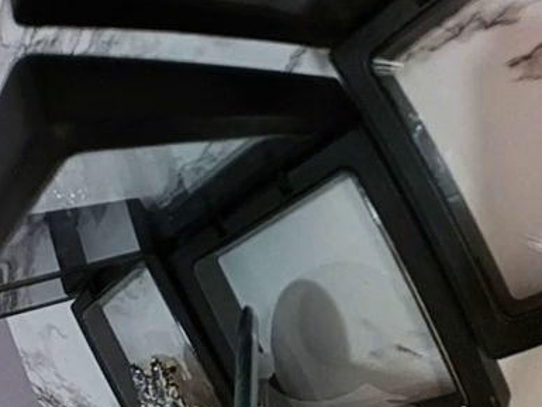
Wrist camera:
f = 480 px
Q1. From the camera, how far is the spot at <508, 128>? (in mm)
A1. 82 mm

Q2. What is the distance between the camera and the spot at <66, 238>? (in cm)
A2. 11.5 cm

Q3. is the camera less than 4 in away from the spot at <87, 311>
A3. No

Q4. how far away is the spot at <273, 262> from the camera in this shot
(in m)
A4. 0.119 m

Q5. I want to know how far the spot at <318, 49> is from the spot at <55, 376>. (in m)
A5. 0.225 m

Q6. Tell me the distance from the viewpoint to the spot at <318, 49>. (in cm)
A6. 10.0 cm

